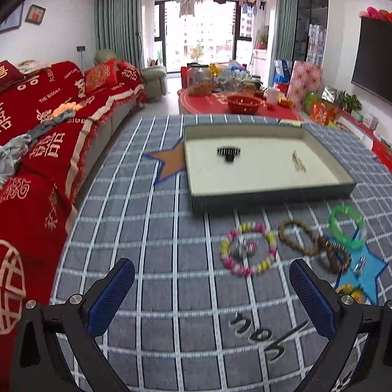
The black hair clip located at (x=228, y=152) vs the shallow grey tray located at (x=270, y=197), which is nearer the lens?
shallow grey tray
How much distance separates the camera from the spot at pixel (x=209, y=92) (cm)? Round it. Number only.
108
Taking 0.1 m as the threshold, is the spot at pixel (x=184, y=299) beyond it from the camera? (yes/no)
Yes
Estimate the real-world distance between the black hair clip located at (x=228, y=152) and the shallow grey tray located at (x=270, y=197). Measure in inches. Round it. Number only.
5
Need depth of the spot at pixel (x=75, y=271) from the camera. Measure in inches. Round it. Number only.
7
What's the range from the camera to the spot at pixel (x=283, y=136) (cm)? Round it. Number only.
39
